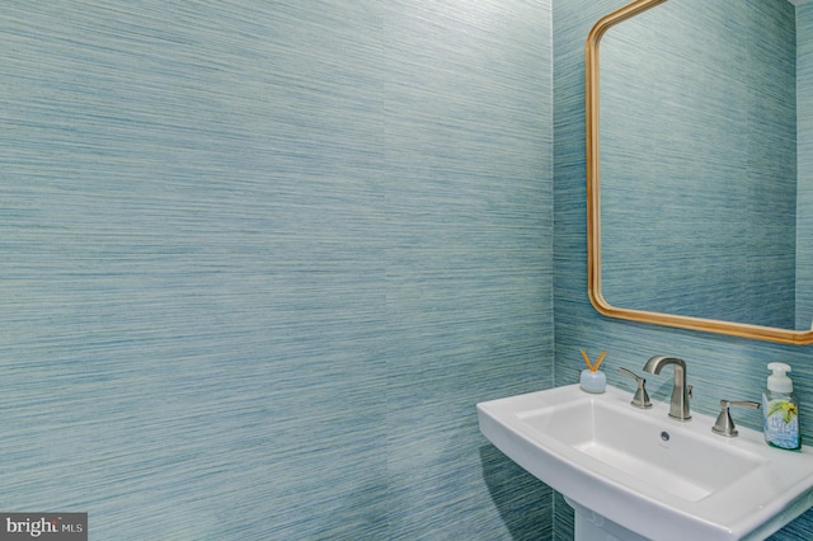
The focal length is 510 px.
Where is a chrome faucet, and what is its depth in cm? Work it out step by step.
Location: (678, 385)
Endpoints: (661, 356), (687, 419)
Span in the image = sqrt((687 - 661)^2 + (419 - 356)^2) = 68 px
True span ≈ 15.3 cm
Depth = focal length * true span / span in the image = 510 * 15.3 / 68 = 114.8 cm
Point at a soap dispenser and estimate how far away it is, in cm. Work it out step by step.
Location: (780, 409)
Endpoints: (776, 362), (784, 448)
Span in the image = sqrt((784 - 776)^2 + (448 - 362)^2) = 86 px
True span ≈ 17.0 cm
Depth = focal length * true span / span in the image = 510 * 17.0 / 86 = 100.8 cm
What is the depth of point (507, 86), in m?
1.40
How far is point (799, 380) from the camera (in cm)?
101.4
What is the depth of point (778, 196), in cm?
105.0
